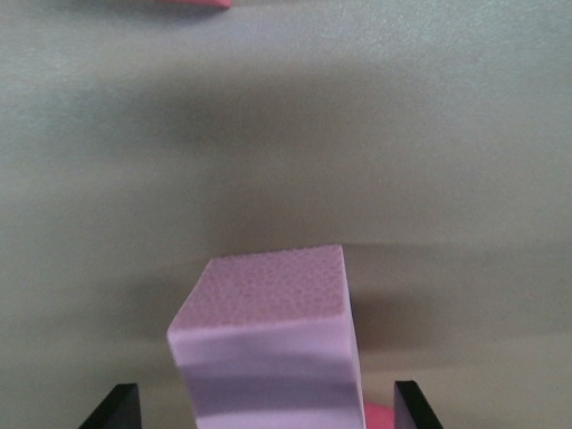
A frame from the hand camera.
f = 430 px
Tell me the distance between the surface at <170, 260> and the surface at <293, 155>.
3 in
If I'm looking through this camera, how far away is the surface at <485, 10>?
6 in
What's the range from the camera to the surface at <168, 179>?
7 in
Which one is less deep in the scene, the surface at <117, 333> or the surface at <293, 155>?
The surface at <293, 155>
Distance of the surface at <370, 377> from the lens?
8 in
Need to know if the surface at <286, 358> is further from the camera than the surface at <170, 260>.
No
